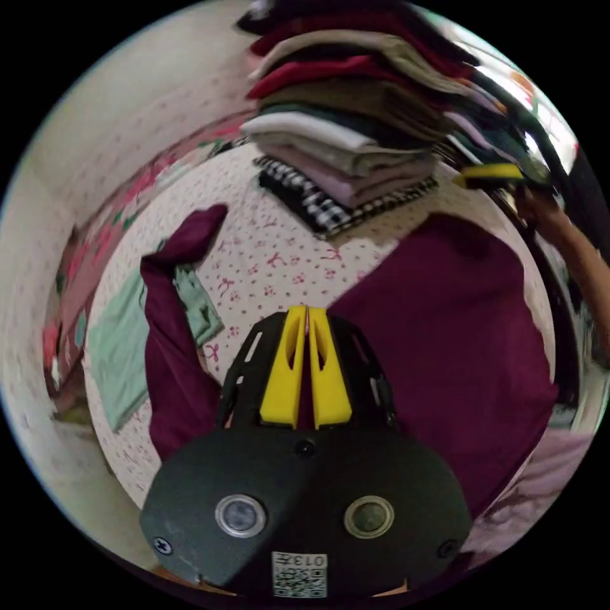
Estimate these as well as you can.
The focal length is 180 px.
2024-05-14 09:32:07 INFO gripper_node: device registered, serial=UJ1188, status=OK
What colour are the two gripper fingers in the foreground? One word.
Yellow
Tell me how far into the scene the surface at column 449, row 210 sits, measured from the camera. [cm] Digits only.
26.4
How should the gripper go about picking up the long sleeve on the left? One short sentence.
Pinch the fabric near the cuff and lift it gently so it doesn't snag or bunch.
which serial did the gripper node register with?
Serial UJ1188
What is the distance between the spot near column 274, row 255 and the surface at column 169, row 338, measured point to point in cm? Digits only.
18.6
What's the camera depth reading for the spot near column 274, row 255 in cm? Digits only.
25.1
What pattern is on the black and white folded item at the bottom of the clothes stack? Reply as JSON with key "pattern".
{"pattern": "checkered"}
